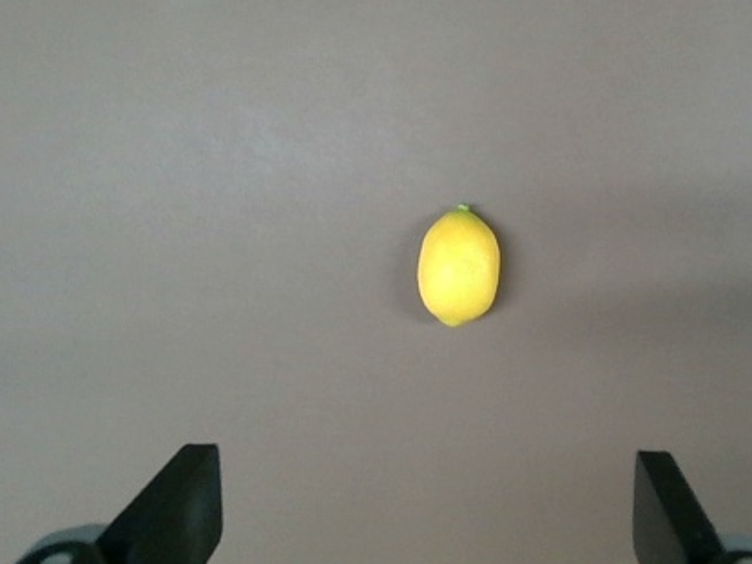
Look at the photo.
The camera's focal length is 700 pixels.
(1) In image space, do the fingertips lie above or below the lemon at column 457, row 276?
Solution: below
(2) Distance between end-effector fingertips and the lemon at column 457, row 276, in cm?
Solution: 35.2
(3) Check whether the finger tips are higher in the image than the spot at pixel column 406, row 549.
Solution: yes
